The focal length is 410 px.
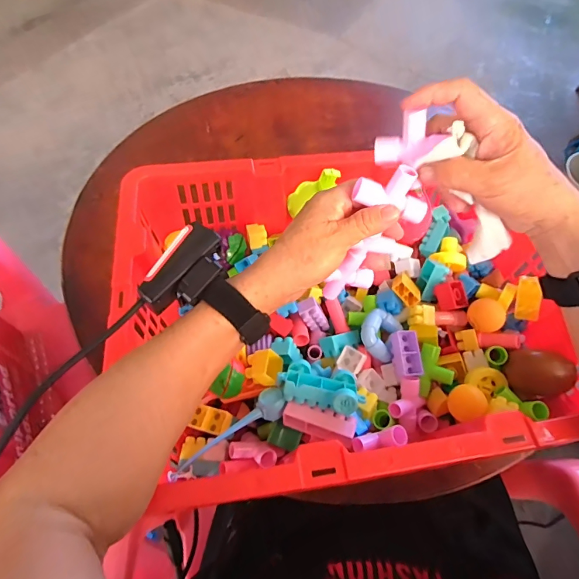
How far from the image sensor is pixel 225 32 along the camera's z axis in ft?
6.147

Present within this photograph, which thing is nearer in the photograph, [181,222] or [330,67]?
[181,222]

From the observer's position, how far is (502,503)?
48.1cm

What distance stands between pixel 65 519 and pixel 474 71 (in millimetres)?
2021

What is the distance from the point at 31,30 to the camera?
66.17 inches

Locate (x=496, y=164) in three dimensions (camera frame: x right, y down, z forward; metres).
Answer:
(0.143, -0.087, 0.277)

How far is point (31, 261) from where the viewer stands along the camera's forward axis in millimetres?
1227

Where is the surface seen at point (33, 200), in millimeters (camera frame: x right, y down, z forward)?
(-759, -264, 1212)

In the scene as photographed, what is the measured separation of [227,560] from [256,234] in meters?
0.341

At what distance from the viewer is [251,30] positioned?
6.186 feet

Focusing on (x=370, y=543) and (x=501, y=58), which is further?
(x=501, y=58)

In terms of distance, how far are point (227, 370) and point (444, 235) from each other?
0.314 meters

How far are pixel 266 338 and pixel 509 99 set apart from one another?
173.1cm

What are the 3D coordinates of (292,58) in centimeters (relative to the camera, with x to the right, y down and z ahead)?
(1.1, -98.9, 172.0)

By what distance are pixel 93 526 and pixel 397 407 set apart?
280mm

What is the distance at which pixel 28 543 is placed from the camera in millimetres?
220

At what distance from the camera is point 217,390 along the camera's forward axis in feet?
1.351

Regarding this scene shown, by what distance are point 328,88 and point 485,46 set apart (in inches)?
58.36

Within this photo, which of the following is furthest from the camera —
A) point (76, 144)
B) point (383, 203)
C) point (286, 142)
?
point (76, 144)

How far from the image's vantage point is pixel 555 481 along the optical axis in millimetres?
449

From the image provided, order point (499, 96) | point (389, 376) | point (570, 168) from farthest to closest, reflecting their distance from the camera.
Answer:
point (499, 96)
point (570, 168)
point (389, 376)

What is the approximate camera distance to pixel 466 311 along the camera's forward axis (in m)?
0.468

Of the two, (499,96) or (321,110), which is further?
(499,96)
